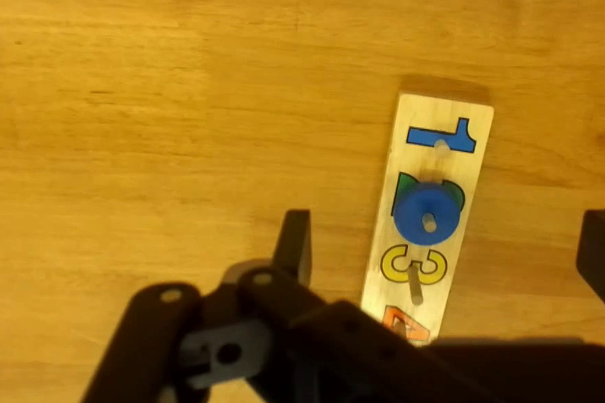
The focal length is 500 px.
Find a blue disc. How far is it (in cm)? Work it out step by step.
Pixel: (428, 199)
Edge pixels: (400, 234), (452, 196)
Span in pixels = sqrt((452 - 400)**2 + (234 - 196)**2) = 64 px
Real span ~ 3.8 cm
Depth = focal length * real span / span in pixels = 500 * 3.8 / 64 = 29.7 cm
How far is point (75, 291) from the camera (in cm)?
32.7
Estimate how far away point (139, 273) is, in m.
0.32
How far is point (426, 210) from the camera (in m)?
0.29
